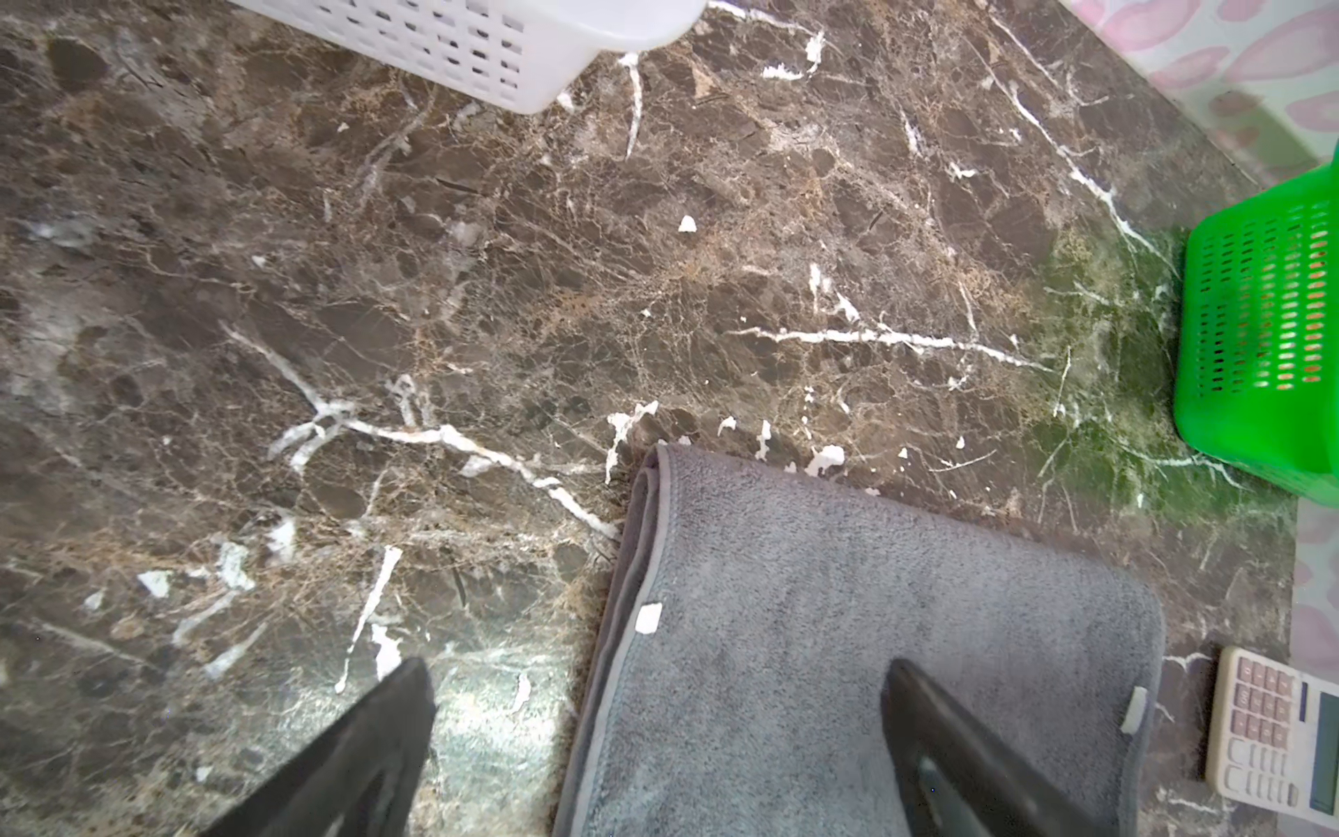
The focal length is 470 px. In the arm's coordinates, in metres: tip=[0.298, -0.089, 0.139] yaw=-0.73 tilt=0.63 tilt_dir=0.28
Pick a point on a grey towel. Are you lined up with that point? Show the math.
Grey towel: at (802, 579)
Where the gripper would land if lowered straight down: (542, 551)
Offset right in the picture ≈ 0.122 m
Offset up in the picture ≈ -0.017 m
Picture right, in the arm's axes = (cos(yaw), sin(yaw)) = (cos(-0.73), sin(-0.73)) = (0.745, -0.667)
Picture up, in the arm's axes = (-sin(yaw), cos(yaw)) = (0.667, 0.745)
Move = offset right · picture right + offset up · picture up = 0.122 · (0.745, -0.667) + (-0.017) · (0.667, 0.745) = (0.080, -0.094) m
Target = tip + move = (0.298, -0.089) + (0.080, -0.094) = (0.378, -0.183) m
Length of the move = √(0.080² + (-0.094)²) = 0.123 m
Lined up (within 0.02 m)? 0.123 ≥ 0.02, so no
